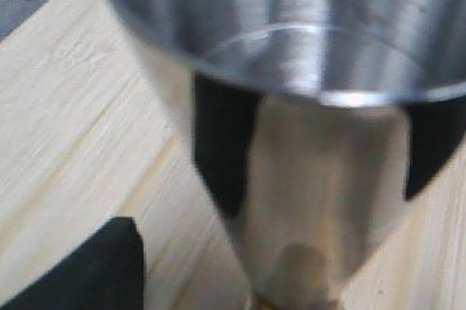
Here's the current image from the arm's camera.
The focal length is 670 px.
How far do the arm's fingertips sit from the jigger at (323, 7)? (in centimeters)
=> 4.8
